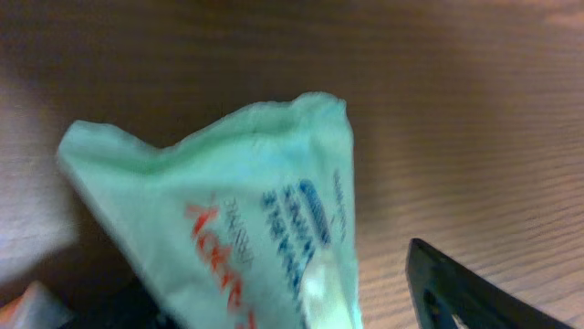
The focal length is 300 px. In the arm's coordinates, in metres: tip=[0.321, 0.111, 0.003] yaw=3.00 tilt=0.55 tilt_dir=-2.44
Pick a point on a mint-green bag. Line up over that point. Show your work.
Mint-green bag: at (224, 208)
Where the gripper would land: (288, 271)
Gap right in the image ≈ -0.025 m
Gap up in the image ≈ 0.026 m
Image right, in the arm's axes = (cos(yaw), sin(yaw)) = (cos(3.00), sin(3.00)) = (-0.990, 0.141)
Image up, in the arm's axes = (-sin(yaw), cos(yaw)) = (-0.141, -0.990)
Move = gap right × image right + gap up × image up = -0.025 × (-0.990, 0.141) + 0.026 × (-0.141, -0.990) = (0.021, -0.029) m
Target = tip + move = (0.321, 0.111) + (0.021, -0.029) = (0.342, 0.082) m
Distance to move = √(0.021² + (-0.029)²) = 0.036 m
Lined up before moving (within 0.02 m)? 0.036 ≥ 0.02, so no
